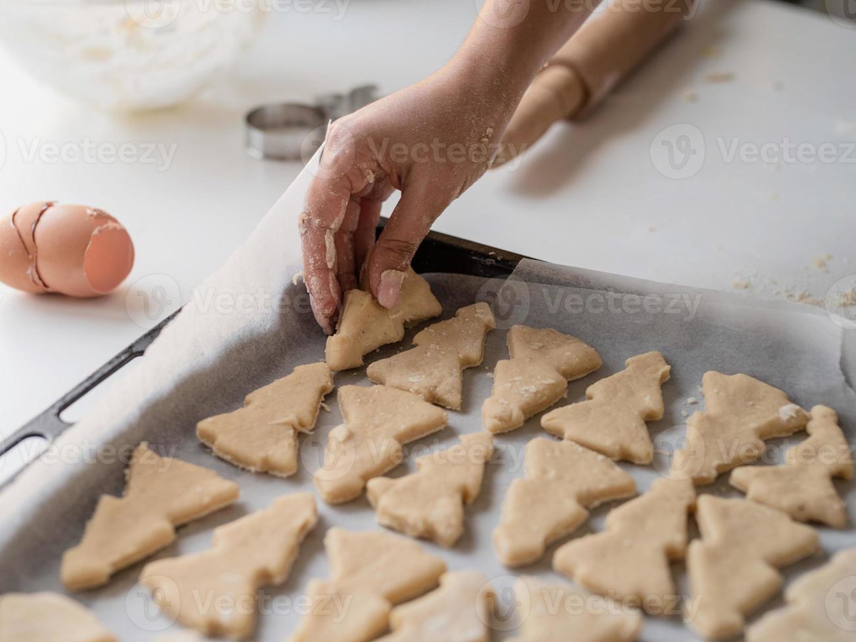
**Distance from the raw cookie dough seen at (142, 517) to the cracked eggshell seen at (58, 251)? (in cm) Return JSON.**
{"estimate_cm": 15.9}

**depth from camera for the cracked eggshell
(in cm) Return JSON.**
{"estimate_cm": 63.0}

